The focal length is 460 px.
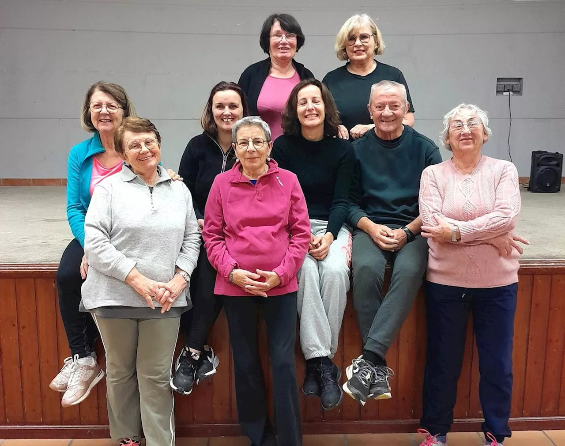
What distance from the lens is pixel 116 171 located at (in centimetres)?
199

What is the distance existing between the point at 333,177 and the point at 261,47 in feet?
3.23

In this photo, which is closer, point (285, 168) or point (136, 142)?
point (136, 142)

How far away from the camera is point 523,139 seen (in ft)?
18.3

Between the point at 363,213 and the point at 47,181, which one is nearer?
the point at 363,213

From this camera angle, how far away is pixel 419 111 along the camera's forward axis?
18.1 ft

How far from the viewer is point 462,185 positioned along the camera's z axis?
5.88ft

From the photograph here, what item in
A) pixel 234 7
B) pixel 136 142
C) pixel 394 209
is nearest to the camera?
pixel 136 142

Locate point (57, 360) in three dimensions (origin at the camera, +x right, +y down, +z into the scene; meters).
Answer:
(-0.99, 0.61, 2.03)

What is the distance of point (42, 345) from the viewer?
6.63 ft

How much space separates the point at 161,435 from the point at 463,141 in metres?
1.63

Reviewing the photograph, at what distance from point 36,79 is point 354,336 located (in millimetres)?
5024

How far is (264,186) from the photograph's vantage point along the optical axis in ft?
5.83

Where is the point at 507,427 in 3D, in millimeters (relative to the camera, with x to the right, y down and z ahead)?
(916, 830, 1882)

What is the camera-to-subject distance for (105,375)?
2.03 m

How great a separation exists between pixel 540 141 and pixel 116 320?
5.55 m

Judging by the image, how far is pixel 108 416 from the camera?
6.68 ft

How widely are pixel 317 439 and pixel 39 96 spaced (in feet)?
16.6

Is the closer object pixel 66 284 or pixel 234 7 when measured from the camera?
pixel 66 284

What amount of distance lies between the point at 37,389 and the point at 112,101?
131 centimetres

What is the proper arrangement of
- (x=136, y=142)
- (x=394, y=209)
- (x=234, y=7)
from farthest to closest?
1. (x=234, y=7)
2. (x=394, y=209)
3. (x=136, y=142)

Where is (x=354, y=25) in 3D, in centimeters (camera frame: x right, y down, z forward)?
(37, -100, 234)

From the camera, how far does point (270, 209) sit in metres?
1.74
